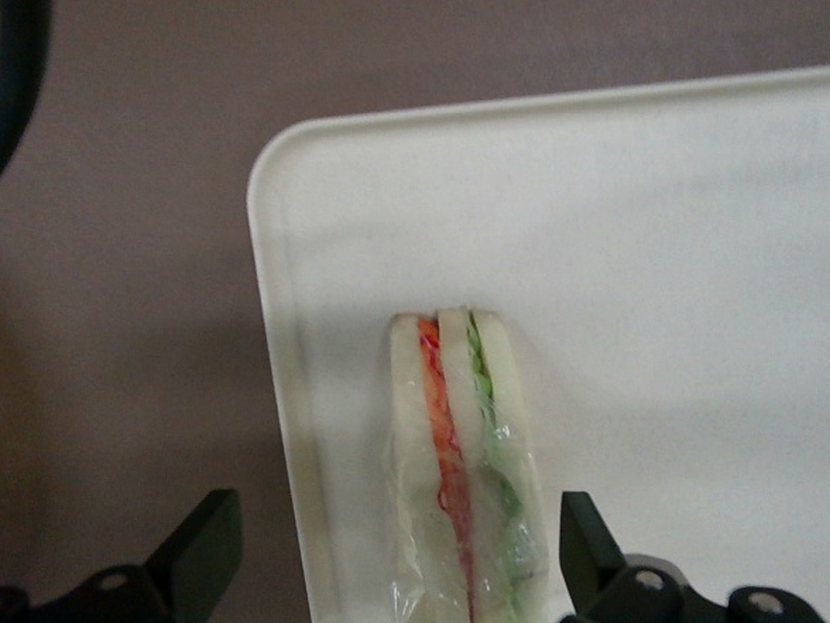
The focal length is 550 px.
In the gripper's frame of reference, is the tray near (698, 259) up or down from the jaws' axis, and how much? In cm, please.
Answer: 6.8 centimetres up
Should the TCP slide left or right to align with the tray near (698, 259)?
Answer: right
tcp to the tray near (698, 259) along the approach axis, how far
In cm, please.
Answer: 7.7 centimetres
